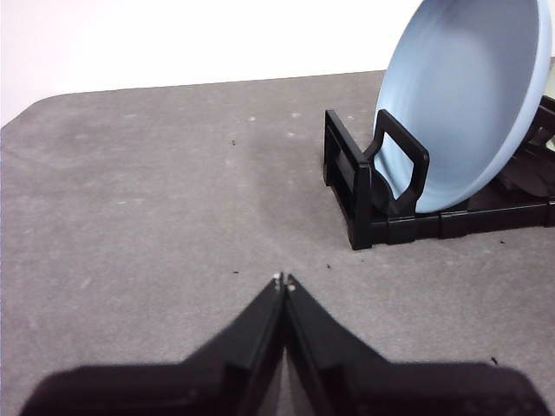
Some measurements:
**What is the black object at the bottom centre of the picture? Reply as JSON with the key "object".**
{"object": "robot gripper"}

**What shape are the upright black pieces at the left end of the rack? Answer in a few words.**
Rectangular loops with open centres

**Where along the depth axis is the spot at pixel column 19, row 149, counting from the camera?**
51.3 centimetres

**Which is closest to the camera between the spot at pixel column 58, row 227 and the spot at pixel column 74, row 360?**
the spot at pixel column 74, row 360

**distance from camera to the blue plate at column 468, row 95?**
31.8 centimetres

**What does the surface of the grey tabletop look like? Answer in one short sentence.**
It is a mottled grey with a few small dark specks.

